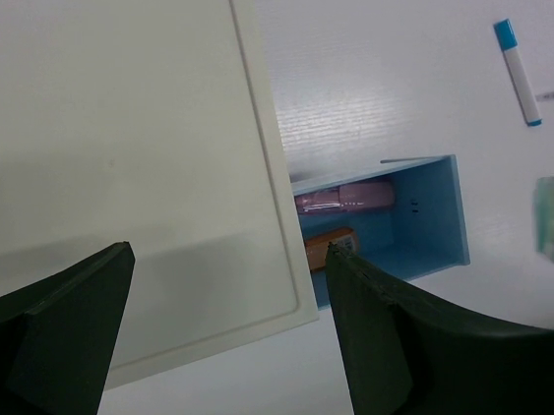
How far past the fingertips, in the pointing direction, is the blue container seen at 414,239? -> 8.5cm
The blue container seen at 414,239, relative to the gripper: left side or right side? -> right
